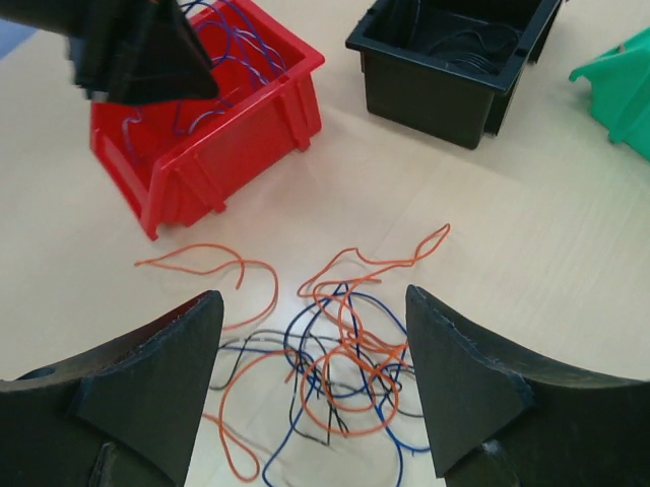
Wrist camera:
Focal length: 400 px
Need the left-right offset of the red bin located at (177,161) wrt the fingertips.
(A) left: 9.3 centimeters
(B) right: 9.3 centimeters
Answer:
A
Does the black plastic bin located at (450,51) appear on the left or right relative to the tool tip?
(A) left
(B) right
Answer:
B
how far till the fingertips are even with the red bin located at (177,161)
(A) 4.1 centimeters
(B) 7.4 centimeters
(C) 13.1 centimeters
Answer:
C
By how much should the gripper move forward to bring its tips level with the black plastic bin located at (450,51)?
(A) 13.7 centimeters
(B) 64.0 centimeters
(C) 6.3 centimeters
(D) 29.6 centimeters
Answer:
D
